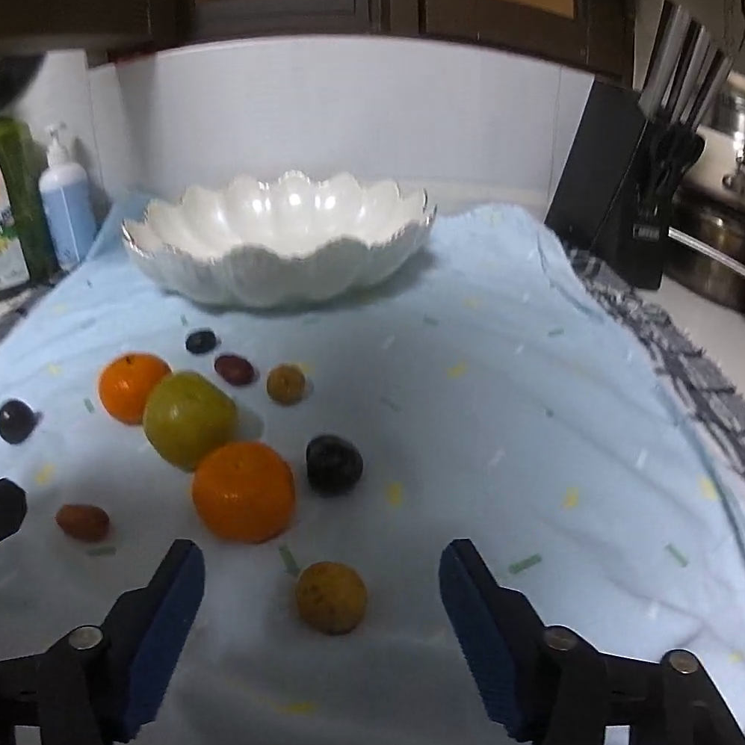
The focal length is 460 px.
deeper object, the small brown fruit at pixel x=331, y=597 vs the white bowl at pixel x=279, y=237: the white bowl
the blue cloth at pixel x=577, y=431 depth estimate: 23.9 cm
the small brown fruit at pixel x=331, y=597 measured width: 2.7 cm
the white bowl at pixel x=279, y=237 to the blue cloth at pixel x=577, y=431 dist: 37.3 cm
